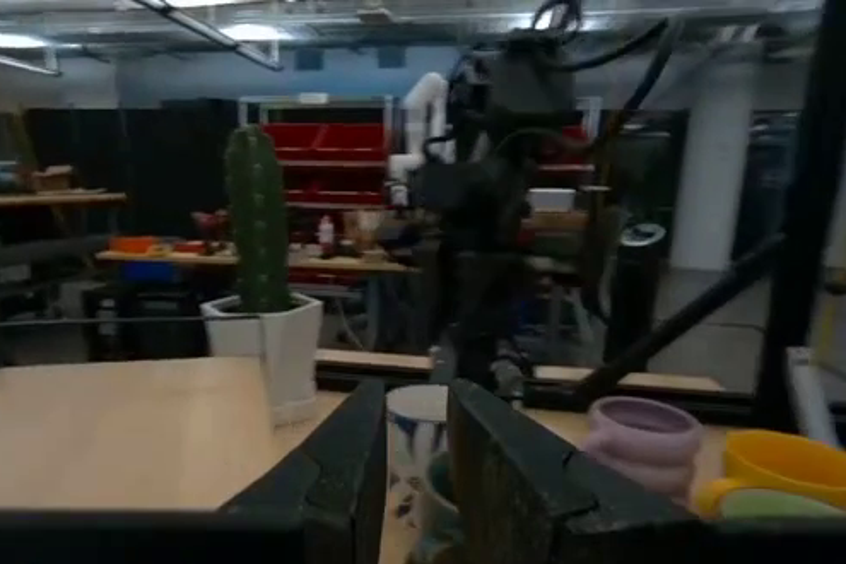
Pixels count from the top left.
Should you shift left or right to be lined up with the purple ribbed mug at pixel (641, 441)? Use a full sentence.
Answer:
Horizontally, the purple ribbed mug at pixel (641, 441) is offset from the gripper to the right.
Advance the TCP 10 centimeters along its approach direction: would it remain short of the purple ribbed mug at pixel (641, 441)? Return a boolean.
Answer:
true
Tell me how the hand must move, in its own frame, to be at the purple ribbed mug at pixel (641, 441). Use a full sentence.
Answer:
You'd move 19.0 centimeters to the right, 17.8 centimeters down and 26.2 centimeters forward.
